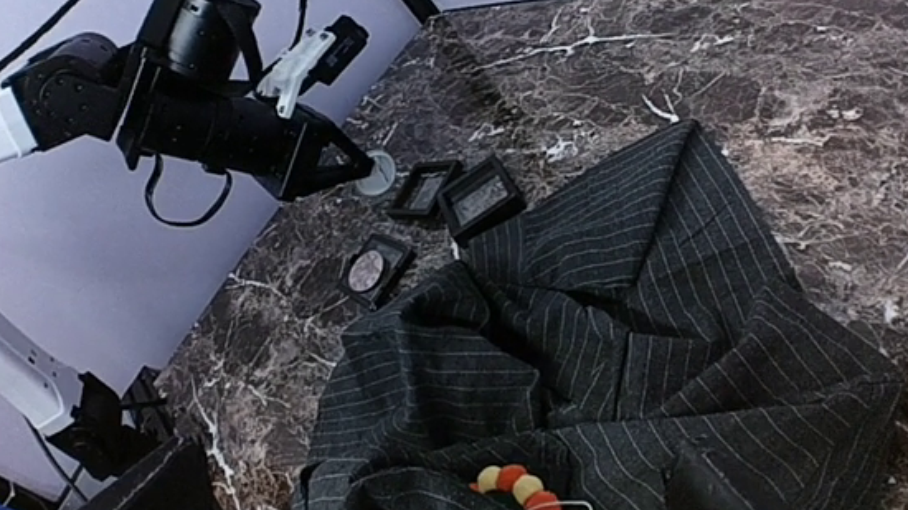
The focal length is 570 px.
Moving straight along its axis, the tool tip reaches the level of the garment at column 690, row 324 after nineteen centimetres.
The side of the gripper that the garment at column 690, row 324 is on is the right.
